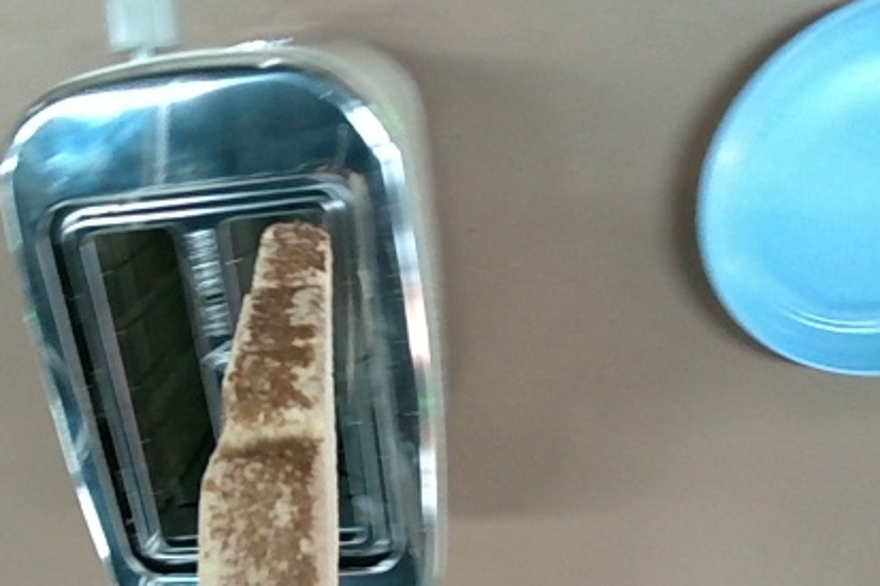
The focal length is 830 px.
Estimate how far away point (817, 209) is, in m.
0.43
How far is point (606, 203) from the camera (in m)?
0.46
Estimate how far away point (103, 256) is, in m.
0.31
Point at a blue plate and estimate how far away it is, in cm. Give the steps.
Position in the image: (855, 173)
Opposite edges: (854, 3), (854, 371)
Size in the image = 371 − 3 = 368 px
True size ≈ 19.3 cm
Depth = focal length × true size / size in the image = 830 × 19.3 / 368 = 43.5 cm
